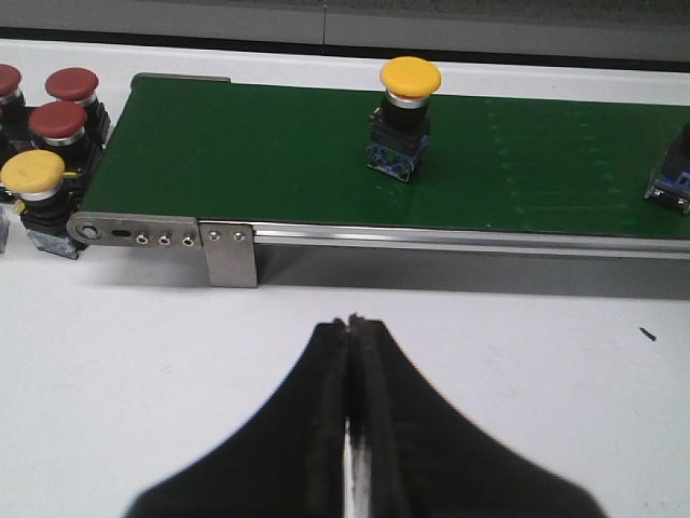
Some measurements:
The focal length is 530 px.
(1) I'd like the distance from the camera to the spot at pixel 177,272. In m, please.
Solution: approx. 0.394 m
(2) Tell me if the spot at pixel 167,435 is farther away than the spot at pixel 249,82. True or false?
Solution: false
(3) distance camera the spot at pixel 452,18
In m, please.
Solution: approx. 0.577 m
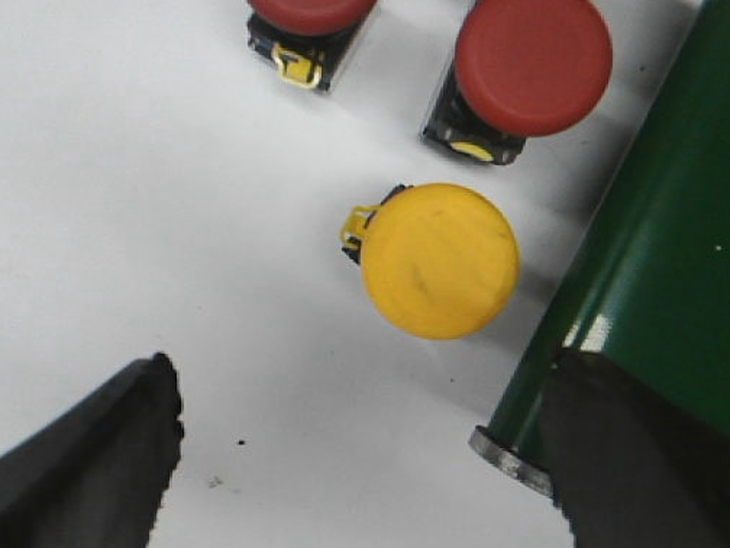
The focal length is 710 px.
(4) I'd like the distance from the camera to the spot at pixel 38,73. In m, please.
Solution: approx. 0.237 m
(5) Tell me if the spot at pixel 645,97 is farther away than the spot at pixel 601,248. True or false?
Solution: true
(6) distance camera the spot at pixel 436,125
In m, please.
Solution: approx. 0.212 m
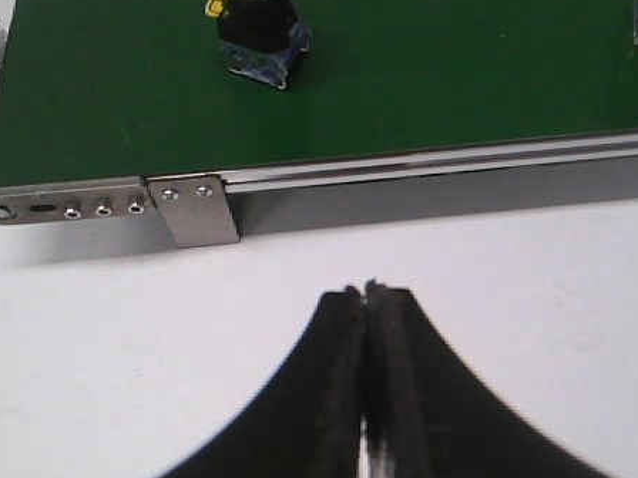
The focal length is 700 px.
(7) I'd like the distance from the camera to the spot at pixel 474,57. In m, please.
Solution: approx. 0.349 m
(8) Tell me if the spot at pixel 442,393 is farther away than the spot at pixel 54,78. True or false?
Solution: false
(9) distance camera the spot at pixel 207,421
In m, please.
Solution: approx. 0.347 m
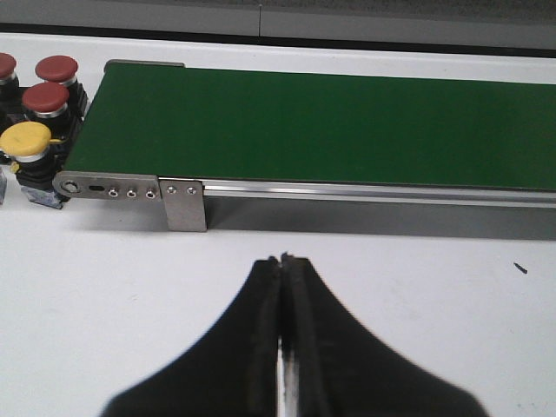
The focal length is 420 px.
(10) I'd like the distance from the camera to the spot at pixel 244,19. In m, please.
Solution: approx. 0.581 m
(11) Tell me if the spot at pixel 288,312 is farther away than the spot at pixel 42,281. True or false?
Solution: false
(12) distance camera the spot at pixel 363,42
In m, please.
Solution: approx. 0.611 m
